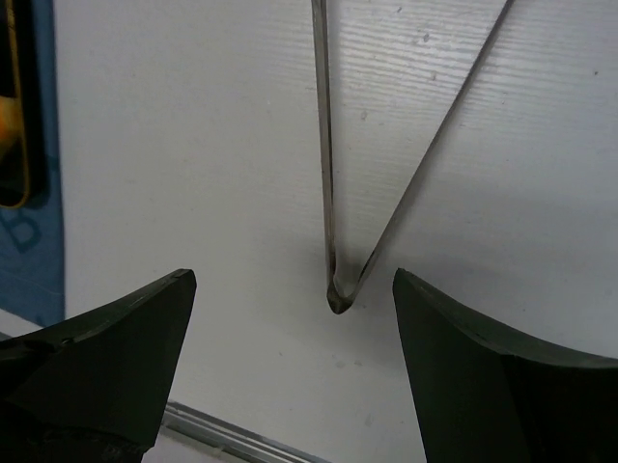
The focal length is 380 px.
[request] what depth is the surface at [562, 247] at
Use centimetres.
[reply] Maybe 22.5 centimetres.
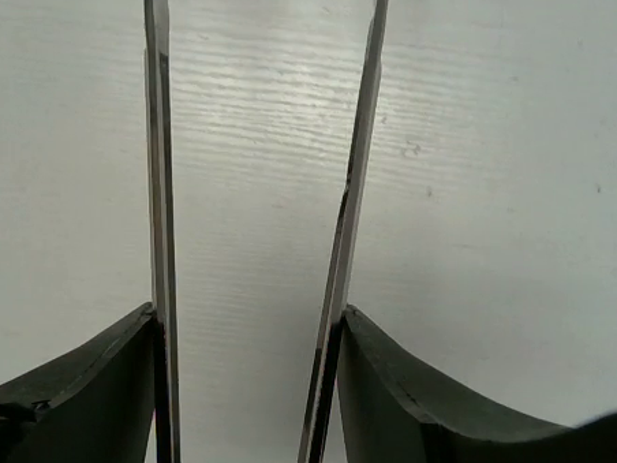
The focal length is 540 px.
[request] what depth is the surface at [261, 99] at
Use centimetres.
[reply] Maybe 27.7 centimetres.
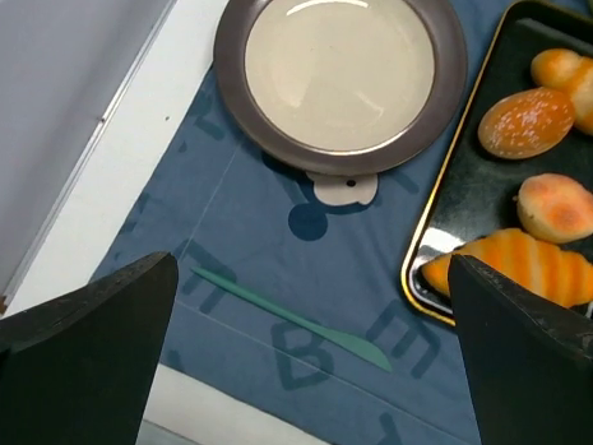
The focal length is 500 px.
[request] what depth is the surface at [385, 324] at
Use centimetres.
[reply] Maybe 41.9 centimetres.
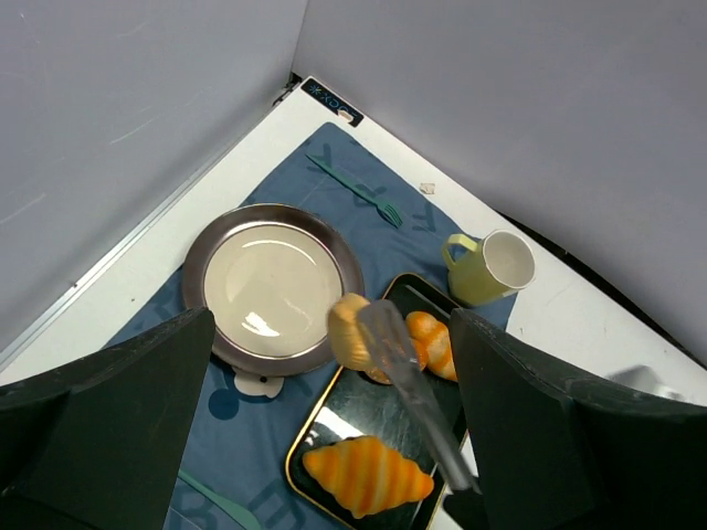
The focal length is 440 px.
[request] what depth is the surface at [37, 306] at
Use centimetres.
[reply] Maybe 46.8 centimetres.
